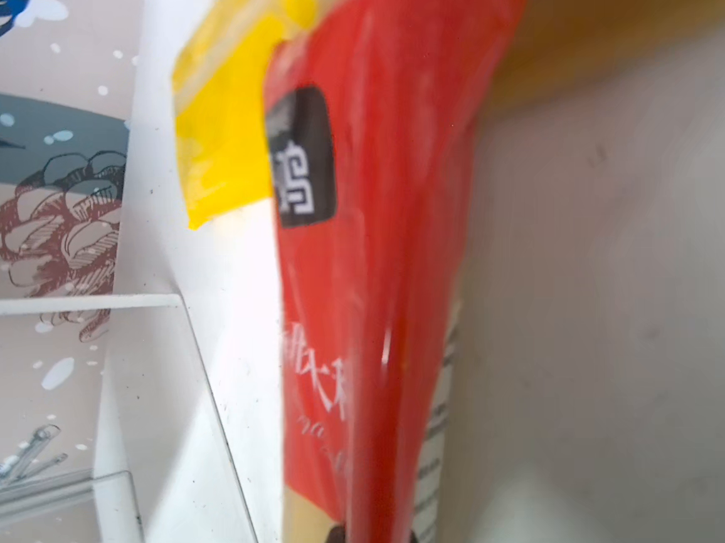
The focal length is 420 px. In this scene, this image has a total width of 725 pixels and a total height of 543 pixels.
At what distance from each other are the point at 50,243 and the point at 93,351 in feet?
0.59

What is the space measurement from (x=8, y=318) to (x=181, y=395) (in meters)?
0.35

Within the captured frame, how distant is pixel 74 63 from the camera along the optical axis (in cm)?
39.5

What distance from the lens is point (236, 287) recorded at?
0.762ft

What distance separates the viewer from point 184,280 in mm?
300

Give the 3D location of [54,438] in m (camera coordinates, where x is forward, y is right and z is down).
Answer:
(0.660, -0.486, 0.249)

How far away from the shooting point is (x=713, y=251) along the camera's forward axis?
0.07 m

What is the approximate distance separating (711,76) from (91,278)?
1.971ft

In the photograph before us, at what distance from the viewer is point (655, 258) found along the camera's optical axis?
0.266 feet

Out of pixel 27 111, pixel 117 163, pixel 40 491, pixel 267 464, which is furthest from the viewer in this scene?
pixel 40 491

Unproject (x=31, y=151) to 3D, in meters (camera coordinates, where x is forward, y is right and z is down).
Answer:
(0.421, -0.317, -0.106)

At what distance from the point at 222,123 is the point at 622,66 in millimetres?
146

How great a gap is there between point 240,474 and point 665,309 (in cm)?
22.4

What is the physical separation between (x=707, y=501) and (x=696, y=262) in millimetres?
42

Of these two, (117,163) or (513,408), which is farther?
(117,163)

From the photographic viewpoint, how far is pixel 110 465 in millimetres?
569

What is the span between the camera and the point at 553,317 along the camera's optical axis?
0.318 ft

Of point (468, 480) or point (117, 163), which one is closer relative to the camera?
point (468, 480)

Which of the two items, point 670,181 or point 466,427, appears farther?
point 466,427

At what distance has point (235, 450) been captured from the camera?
23.9 centimetres

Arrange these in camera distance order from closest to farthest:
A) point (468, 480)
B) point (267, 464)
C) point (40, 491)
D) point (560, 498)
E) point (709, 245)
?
1. point (709, 245)
2. point (560, 498)
3. point (468, 480)
4. point (267, 464)
5. point (40, 491)

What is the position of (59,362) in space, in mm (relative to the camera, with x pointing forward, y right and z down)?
(581, -416, 119)

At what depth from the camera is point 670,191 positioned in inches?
3.14
